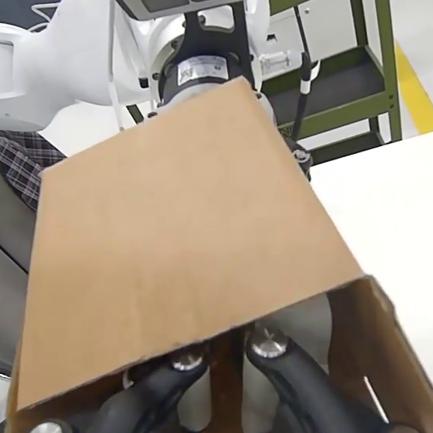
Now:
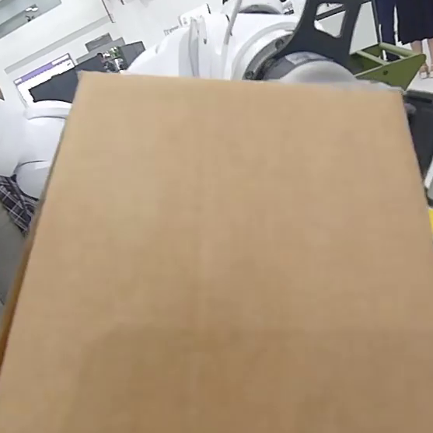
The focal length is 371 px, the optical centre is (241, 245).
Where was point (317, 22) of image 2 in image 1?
moved
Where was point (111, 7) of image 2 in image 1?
out of view
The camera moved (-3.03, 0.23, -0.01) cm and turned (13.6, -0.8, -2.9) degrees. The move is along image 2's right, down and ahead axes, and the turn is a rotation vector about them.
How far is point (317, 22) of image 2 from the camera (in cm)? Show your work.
In image 1: it moved, so can't triangulate
Depth ≈ 22.1 cm
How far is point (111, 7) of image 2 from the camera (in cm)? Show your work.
In image 1: out of view, so can't triangulate
Depth ≈ 520.8 cm
